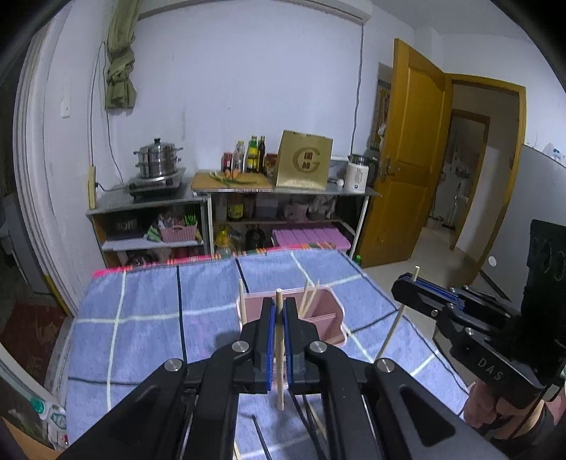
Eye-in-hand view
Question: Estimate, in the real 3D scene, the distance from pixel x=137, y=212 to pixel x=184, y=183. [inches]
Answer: 13.9

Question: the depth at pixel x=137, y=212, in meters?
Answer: 1.123

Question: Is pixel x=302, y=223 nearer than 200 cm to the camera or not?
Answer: Yes.

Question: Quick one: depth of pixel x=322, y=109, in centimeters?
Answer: 138.1

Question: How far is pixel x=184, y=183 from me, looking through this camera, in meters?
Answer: 1.207

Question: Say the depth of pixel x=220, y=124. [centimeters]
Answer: 127.7

